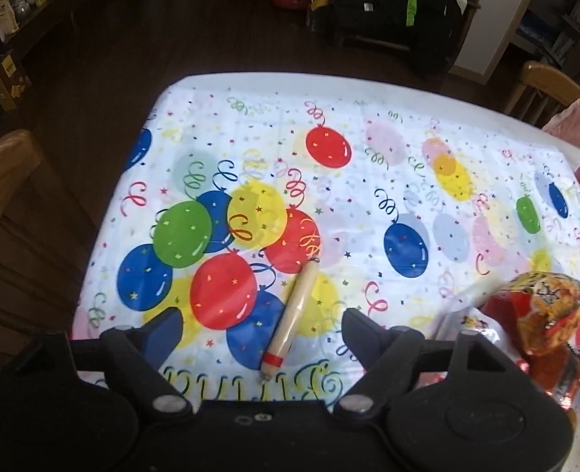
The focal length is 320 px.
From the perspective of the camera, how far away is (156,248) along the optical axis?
0.209 m

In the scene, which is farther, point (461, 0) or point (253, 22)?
point (253, 22)

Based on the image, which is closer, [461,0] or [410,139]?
[410,139]

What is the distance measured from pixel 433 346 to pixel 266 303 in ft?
0.426

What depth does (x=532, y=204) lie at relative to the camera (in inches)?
11.05

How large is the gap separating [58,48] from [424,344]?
2507 mm

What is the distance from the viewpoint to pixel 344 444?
50mm

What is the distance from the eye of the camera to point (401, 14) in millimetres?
1269

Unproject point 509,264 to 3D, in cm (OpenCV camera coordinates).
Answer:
(20.3, 2.5, 24.1)

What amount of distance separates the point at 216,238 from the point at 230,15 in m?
2.115

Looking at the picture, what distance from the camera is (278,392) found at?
0.582 feet

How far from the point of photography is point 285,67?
1.438 meters

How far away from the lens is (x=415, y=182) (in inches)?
10.47

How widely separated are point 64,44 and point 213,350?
2.447 metres

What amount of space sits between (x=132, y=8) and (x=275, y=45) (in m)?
1.330

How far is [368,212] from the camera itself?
0.244m

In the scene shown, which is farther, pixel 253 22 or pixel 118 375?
pixel 253 22

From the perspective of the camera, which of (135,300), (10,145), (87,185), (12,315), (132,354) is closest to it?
(132,354)

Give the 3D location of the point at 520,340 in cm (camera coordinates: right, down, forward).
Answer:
(15.7, 6.9, 16.3)

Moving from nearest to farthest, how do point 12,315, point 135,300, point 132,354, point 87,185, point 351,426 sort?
point 351,426
point 132,354
point 135,300
point 12,315
point 87,185

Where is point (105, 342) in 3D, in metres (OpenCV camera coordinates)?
(-0.054, 0.032, 0.079)

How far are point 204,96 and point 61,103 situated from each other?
153.4 centimetres

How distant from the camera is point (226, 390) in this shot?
174 mm
